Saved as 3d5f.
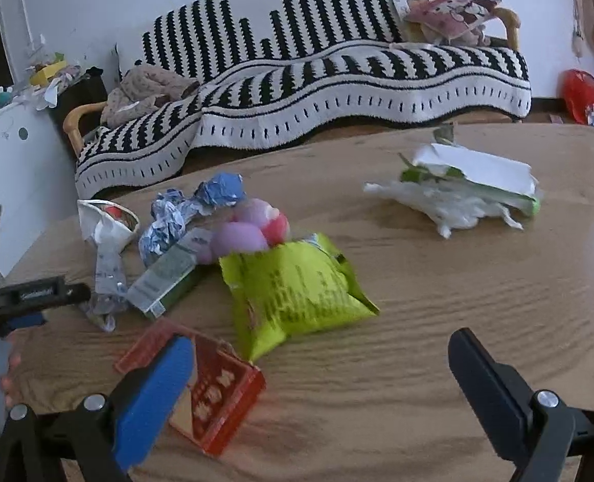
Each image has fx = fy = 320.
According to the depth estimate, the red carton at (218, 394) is 146 millimetres from the camera.
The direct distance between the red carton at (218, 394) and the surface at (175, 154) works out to 901 millimetres.
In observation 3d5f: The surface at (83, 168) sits 929 millimetres from the camera.
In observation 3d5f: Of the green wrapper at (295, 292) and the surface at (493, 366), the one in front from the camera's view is the surface at (493, 366).
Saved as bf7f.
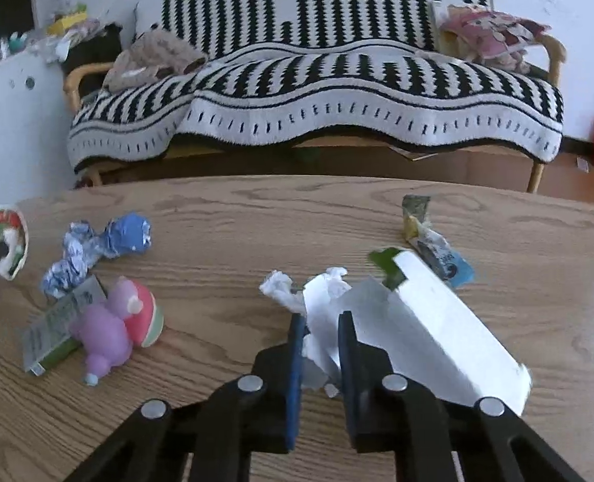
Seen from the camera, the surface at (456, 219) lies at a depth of 268 millimetres.
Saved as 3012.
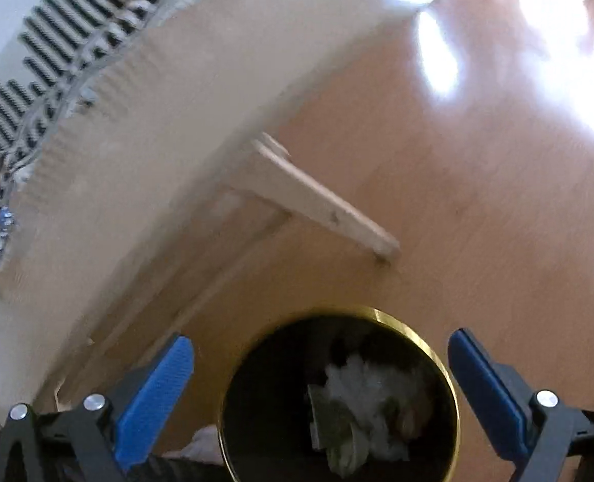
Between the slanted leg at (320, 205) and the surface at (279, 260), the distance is 375 millimetres.
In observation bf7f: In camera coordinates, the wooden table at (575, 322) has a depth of 163 millimetres.
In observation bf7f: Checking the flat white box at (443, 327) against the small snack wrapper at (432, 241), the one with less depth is the flat white box.
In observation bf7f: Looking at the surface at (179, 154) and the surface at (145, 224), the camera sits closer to the surface at (145, 224).
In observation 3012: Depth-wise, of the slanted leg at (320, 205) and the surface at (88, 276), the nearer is the surface at (88, 276).
